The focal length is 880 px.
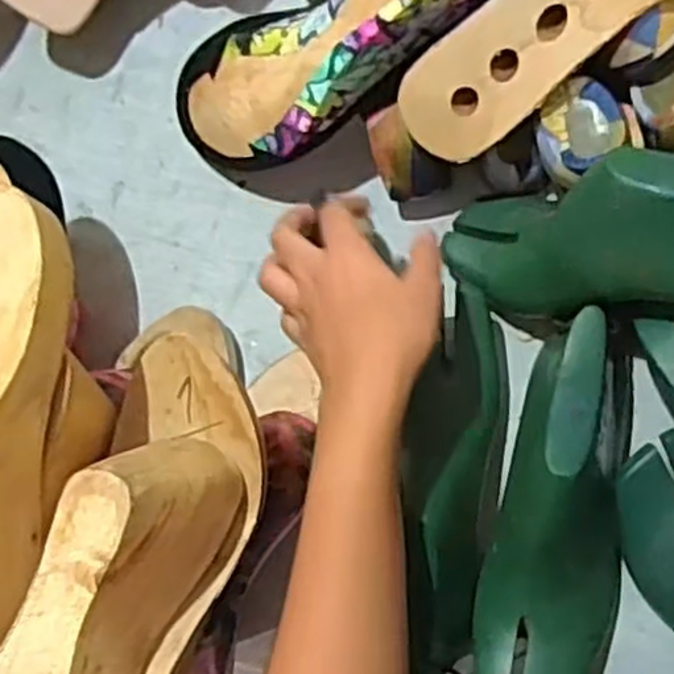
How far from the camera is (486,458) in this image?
0.52m

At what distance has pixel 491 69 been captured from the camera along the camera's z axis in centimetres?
50.4

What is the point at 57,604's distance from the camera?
0.37 m

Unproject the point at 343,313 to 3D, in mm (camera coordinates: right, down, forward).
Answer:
(4, -11, 450)

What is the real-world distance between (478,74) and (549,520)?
25.0 cm

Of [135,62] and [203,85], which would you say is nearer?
[203,85]

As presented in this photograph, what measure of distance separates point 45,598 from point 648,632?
351 millimetres

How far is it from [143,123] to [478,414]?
0.32 m

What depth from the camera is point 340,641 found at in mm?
384

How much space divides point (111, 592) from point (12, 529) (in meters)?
0.07

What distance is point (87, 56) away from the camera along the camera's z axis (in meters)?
0.67

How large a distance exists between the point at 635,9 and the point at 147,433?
1.135 ft

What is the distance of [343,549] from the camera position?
1.315 ft

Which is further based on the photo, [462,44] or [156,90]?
[156,90]

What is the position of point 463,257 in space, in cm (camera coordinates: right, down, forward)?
(8.0, -4.8, 55.3)

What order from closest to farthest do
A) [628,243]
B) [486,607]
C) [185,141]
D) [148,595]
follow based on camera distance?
[148,595] < [628,243] < [486,607] < [185,141]

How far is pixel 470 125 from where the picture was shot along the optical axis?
0.52m

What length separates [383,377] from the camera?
1.392 ft

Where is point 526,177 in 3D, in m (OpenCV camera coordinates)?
(0.119, -0.097, 0.553)

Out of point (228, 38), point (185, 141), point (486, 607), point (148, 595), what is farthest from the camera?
point (185, 141)

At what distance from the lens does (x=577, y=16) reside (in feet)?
1.61

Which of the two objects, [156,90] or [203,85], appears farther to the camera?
[156,90]

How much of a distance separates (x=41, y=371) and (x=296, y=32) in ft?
0.81
